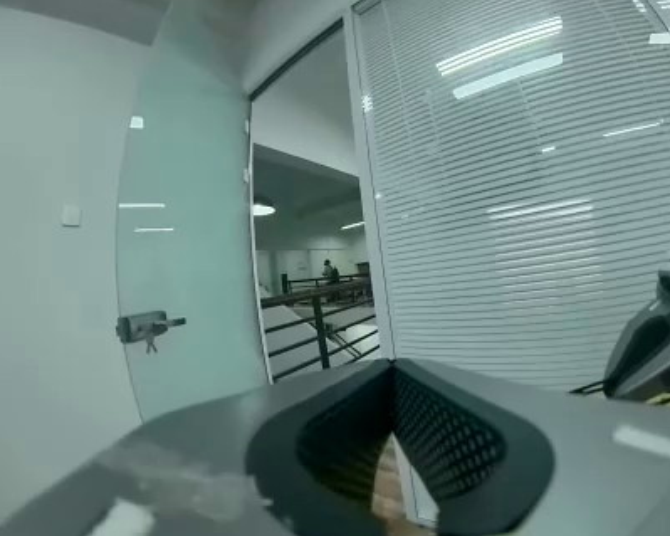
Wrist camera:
For this image, is the camera closer to the surface at (224, 289) or not, when compared with the surface at (474, 7)?
no
How far away from the viewer does the surface at (474, 180) sit? Measure in mm. Roughly is fine. Leave out the unit.
649
I'd like the distance from the camera to the surface at (585, 382). Measure in mm. Roughly is fine. Leave out the unit.
484
Estimate how far from the lens the surface at (281, 155) is. Measure in mm. Roughly is fine. Leave out the unit.
2073
